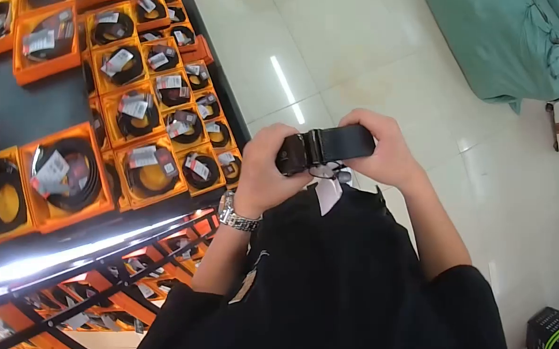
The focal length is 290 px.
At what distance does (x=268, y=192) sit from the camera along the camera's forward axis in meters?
0.355

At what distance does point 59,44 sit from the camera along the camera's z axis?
42.4cm

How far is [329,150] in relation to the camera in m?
0.323

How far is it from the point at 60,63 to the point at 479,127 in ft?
5.953

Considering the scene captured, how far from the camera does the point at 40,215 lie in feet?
1.189

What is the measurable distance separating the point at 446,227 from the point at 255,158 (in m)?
0.270

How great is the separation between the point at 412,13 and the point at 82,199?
175.7 cm

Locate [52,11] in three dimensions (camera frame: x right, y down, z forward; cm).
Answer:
(-49.1, -34.1, 40.8)

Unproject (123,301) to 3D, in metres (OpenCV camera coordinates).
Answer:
(-0.410, 0.356, 0.653)

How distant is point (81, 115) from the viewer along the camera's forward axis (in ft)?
1.506

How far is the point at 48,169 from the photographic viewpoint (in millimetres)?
359

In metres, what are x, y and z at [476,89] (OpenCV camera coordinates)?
(1.079, -0.422, 1.260)

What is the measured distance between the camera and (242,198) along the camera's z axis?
1.200 ft

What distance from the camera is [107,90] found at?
655 mm

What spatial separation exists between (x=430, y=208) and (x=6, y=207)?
2.196ft

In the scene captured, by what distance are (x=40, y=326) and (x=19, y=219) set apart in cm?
22.2

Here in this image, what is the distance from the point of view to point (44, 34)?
0.391 m

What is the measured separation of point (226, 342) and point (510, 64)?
5.143 ft
